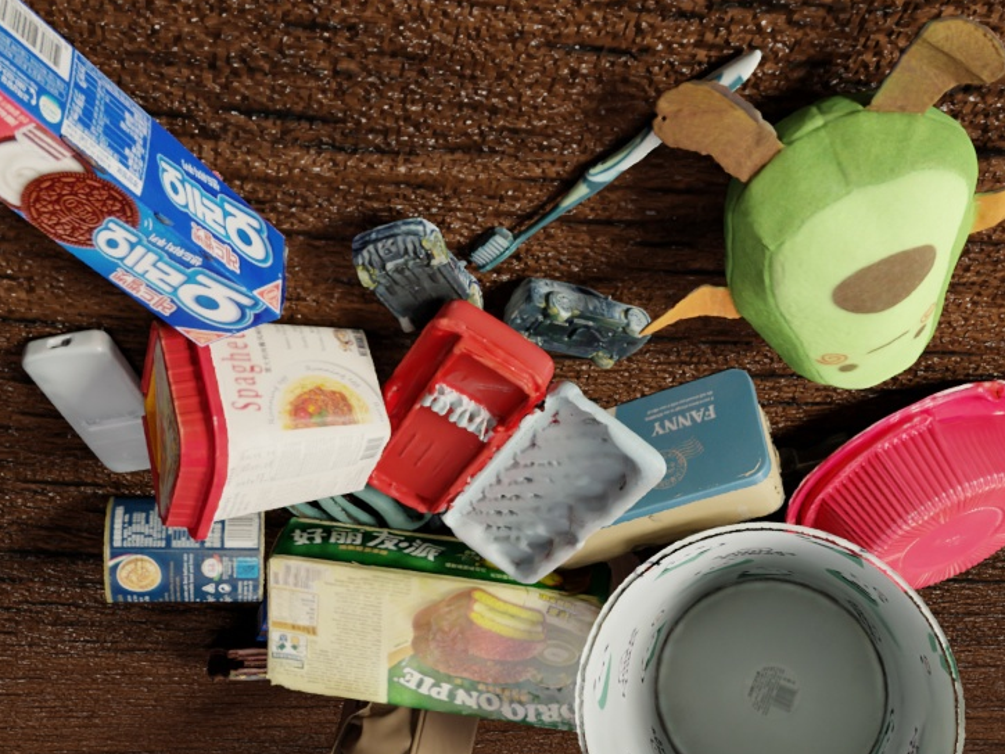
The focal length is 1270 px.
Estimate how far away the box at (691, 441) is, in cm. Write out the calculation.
Edges: (564, 564), (782, 503)
Real size ≈ 14.9 cm
Size in pixels = √((782 − 564)² + (564 − 503)²) = 226 px
Distance = focal length × real size ÷ size in pixels = 1270 × 14.9 ÷ 226 = 83.7 cm
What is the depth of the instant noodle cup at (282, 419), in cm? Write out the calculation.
Edges: (145, 431), (390, 431)
Real size ≈ 14.3 cm
Size in pixels = 390 − 145 = 245 px
Distance = focal length × real size ÷ size in pixels = 1270 × 14.3 ÷ 245 = 74.1 cm
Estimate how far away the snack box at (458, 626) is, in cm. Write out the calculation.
Edges: (266, 595), (586, 643)
Real size ≈ 23.1 cm
Size in pixels = √((586 − 266)² + (643 − 595)²) = 324 px
Distance = focal length × real size ÷ size in pixels = 1270 × 23.1 ÷ 324 = 90.5 cm
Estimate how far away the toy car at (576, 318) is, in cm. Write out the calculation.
Edges: (509, 298), (645, 344)
Real size ≈ 8.3 cm
Size in pixels = √((645 − 509)² + (344 − 298)²) = 144 px
Distance = focal length × real size ÷ size in pixels = 1270 × 8.3 ÷ 144 = 73.2 cm
